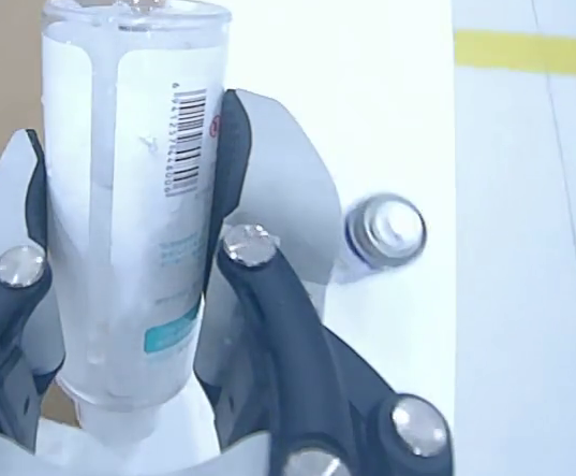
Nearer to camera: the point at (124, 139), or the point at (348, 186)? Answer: The point at (124, 139)
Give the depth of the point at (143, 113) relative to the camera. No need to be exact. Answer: 3 inches
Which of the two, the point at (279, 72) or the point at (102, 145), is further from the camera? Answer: The point at (279, 72)
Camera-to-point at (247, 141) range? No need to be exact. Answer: 4 inches
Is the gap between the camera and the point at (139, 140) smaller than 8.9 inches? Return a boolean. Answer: True
